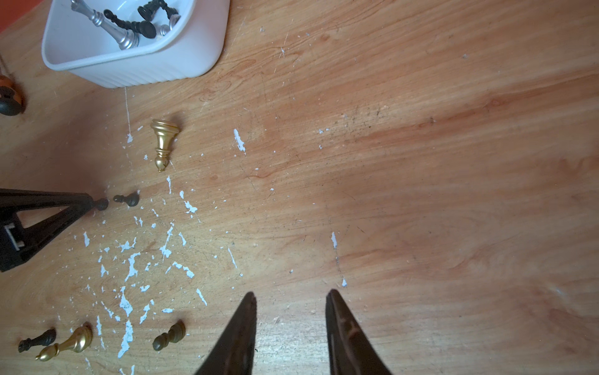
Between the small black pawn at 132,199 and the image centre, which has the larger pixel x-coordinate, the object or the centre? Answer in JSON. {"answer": "the centre"}
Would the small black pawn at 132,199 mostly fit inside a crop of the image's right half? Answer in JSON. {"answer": "no"}
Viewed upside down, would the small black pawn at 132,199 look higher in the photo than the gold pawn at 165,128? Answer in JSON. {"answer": "yes"}
